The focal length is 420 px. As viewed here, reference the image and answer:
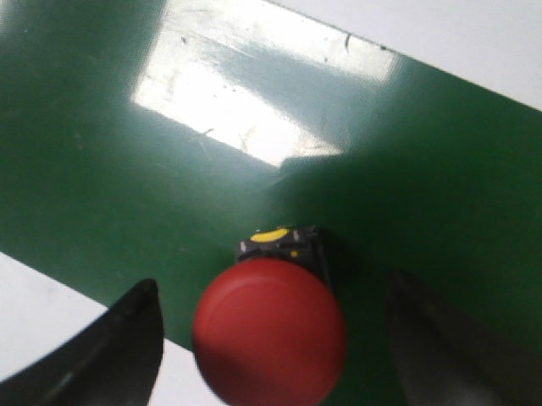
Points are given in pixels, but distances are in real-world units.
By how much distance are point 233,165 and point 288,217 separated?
3.3 cm

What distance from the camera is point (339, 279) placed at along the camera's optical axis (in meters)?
0.174

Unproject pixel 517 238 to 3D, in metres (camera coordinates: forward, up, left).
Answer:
(0.164, -0.018, -0.097)

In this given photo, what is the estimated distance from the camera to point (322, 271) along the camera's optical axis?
0.138 meters

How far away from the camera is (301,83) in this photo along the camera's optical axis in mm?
173

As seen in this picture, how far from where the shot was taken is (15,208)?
19.4 centimetres

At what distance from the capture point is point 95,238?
0.618 ft

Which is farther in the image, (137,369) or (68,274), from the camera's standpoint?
(68,274)

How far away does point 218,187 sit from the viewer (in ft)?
0.589

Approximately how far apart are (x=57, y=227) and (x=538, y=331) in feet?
0.679

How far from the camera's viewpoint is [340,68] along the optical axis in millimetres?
171

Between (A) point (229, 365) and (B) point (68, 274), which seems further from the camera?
(B) point (68, 274)

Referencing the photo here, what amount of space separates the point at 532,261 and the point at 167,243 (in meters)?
0.148

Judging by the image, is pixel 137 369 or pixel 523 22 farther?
pixel 523 22

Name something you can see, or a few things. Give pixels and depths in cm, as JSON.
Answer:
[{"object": "red button", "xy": [268, 331], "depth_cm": 10.6}, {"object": "green conveyor belt", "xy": [128, 168], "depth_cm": 18.5}]

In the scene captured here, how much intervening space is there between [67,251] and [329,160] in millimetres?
124

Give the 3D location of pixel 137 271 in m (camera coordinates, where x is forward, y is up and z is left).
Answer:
(0.186, -0.035, 0.058)

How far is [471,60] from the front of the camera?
19.5cm
